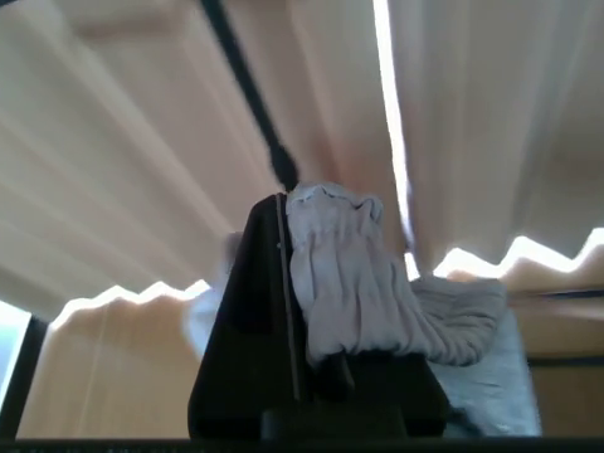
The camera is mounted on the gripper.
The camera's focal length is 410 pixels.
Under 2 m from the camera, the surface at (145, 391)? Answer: Yep
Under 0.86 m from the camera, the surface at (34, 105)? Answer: Yep
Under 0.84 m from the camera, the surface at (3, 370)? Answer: Nope
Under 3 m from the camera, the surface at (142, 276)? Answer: Yep
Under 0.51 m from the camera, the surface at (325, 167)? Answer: Nope
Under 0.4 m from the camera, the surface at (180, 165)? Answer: Nope
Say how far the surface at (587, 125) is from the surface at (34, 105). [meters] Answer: 0.945 m
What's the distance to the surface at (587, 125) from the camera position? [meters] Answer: 0.750 m
